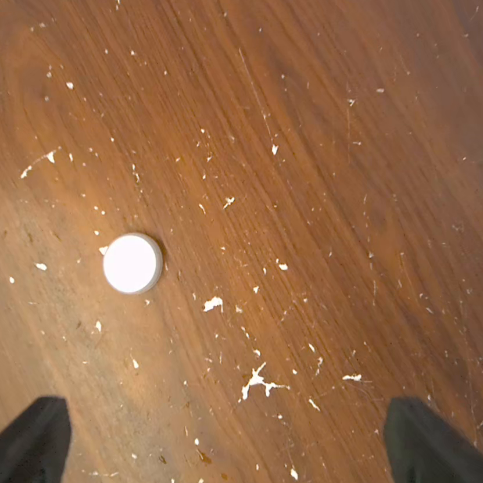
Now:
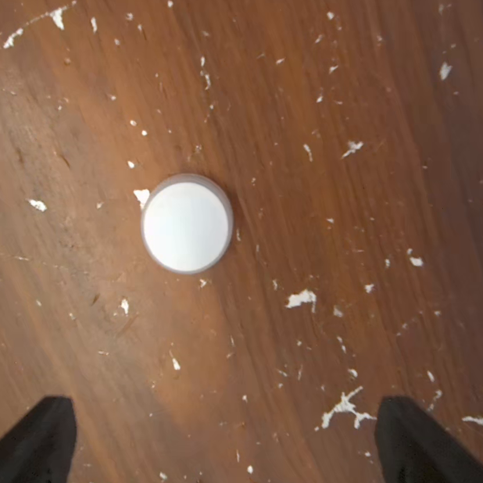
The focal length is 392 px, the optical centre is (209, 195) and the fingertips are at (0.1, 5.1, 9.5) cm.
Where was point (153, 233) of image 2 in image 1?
[109, 270]
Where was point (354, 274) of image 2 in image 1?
[244, 281]
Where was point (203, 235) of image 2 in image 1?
[141, 267]
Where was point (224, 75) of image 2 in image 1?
[146, 172]
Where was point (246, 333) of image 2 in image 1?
[180, 333]
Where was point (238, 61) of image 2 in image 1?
[153, 163]
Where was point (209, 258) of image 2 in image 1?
[146, 282]
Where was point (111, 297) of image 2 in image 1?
[89, 321]
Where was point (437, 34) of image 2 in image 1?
[265, 130]
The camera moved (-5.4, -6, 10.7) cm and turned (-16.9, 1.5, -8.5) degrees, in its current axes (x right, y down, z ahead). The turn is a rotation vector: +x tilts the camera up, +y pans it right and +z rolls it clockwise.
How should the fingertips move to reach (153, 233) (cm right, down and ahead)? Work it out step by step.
Match in image 1: (109, 270)
Lens distortion: small
Without the rotation = (109, 270) rotated by (16.9, -1.5, 8.5) degrees = (97, 137)
Disparity in y = 137 - 233 = -96 px
Pixels from centre = 137 - 195 = -58 px
Depth = (focal length * move down - pixels from centre * move ahead) / disparity = (392 * (-6) - (-58) * 10.7) / (-96) = (-2352 - (-620.6)) / (-96) = -1731.4 / (-96) = 18.0 cm
Right of the camera = (x - centre x) * depth / focal length = (153 - 209) * 18.0 / 392 = -2.6 cm
Down from the camera = (y - centre y) * depth / focal length = (233 - 195) * 18.0 / 392 = 1.7 cm
Offset = (right, down, depth) - fingertips = (-2.6, 1.7, 18.0) - (0.1, 5.1, 9.5) = (-2.7, -3.4, 8.5) cm
Between the fingers? no
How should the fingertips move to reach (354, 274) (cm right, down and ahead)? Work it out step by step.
Match in image 1: (244, 281)
Lens distortion: small
Without the rotation = (244, 281) rotated by (16.9, -1.5, 8.5) degrees = (229, 168)
Disparity in x = 229 - 354 = -125 px
Pixels from centre = 229 - 209 = 20 px
Depth = (focal length * move right - pixels from centre * move ahead) / disparity = (392 * (-5.4) - 20 * 10.7) / (-125) = (-2116.8 - 214) / (-125) = -2330.8 / (-125) = 18.6 cm
Right of the camera ~ 6.9 cm
Down from the camera ~ 3.5 cm
Offset = (right, down, depth) - fingertips = (6.9, 3.5, 18.6) - (0.1, 5.1, 9.5) = (6.8, -1.6, 9.1) cm
Between the fingers? no
